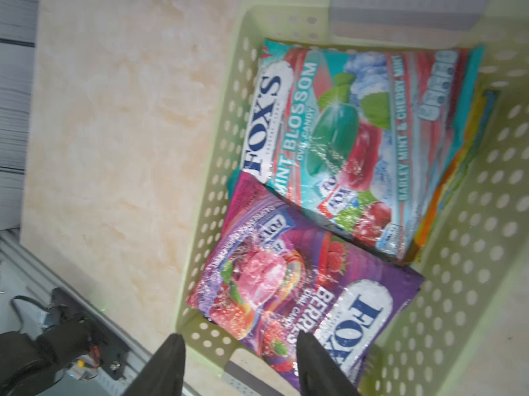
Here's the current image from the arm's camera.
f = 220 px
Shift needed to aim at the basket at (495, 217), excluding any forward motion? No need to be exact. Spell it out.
Seventeen centimetres to the right / two centimetres up.
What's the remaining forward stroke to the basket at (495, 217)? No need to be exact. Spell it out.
Seven centimetres.
